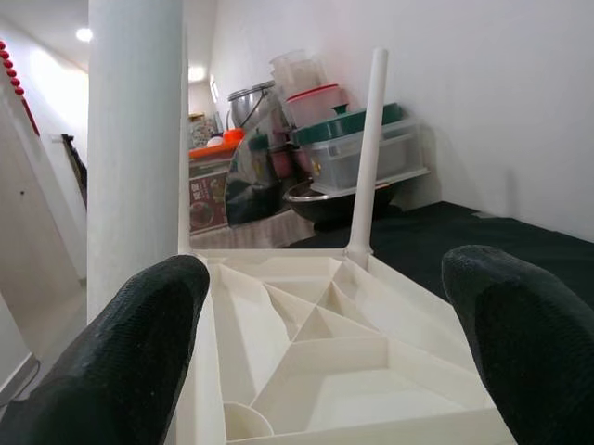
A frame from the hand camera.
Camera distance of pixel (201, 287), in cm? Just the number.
9.6
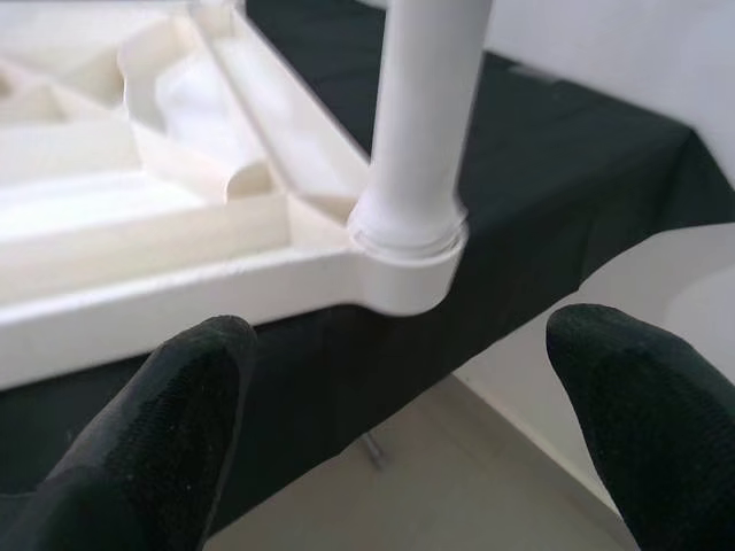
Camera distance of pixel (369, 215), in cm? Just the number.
22.2
